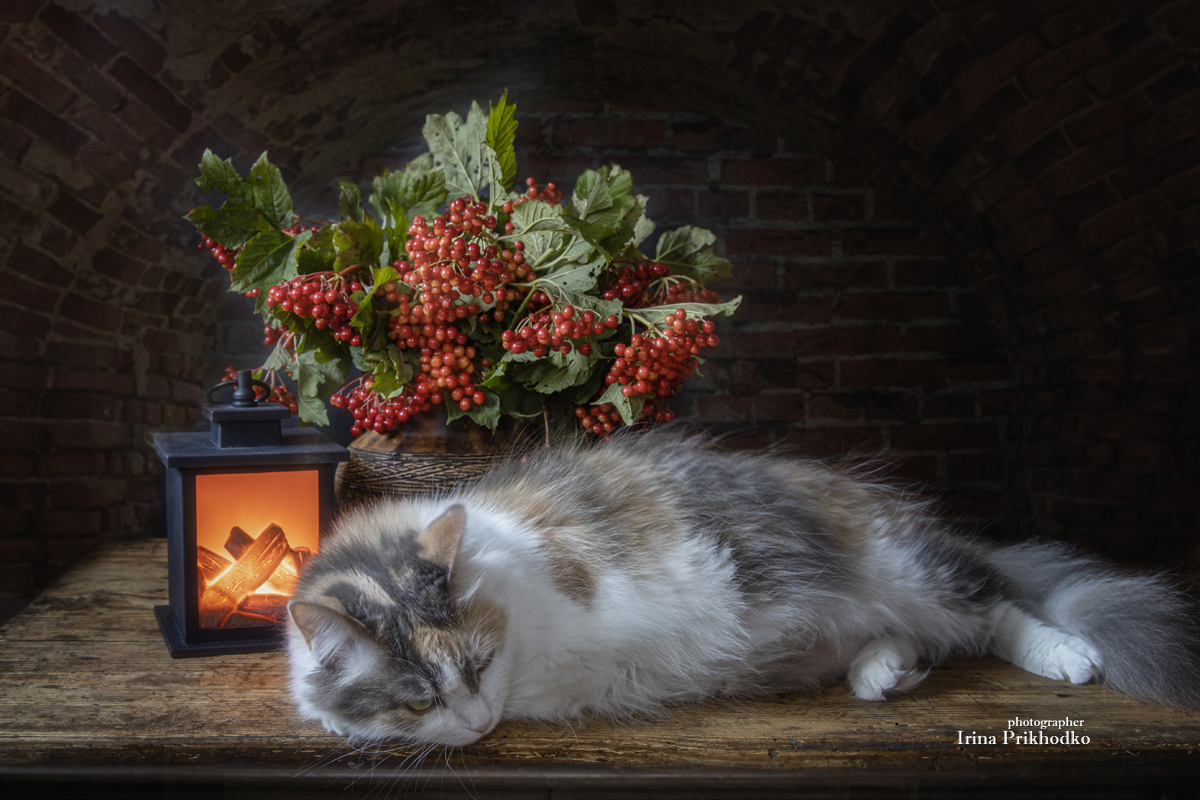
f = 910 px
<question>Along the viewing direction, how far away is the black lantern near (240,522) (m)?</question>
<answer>0.590</answer>
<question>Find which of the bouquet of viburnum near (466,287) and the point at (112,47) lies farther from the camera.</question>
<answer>point at (112,47)</answer>
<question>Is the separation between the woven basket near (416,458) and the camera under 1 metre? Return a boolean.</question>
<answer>True</answer>
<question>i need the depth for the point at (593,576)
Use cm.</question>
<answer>53.2</answer>
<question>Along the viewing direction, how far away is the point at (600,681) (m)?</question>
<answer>0.517</answer>
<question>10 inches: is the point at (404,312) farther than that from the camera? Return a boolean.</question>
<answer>True</answer>
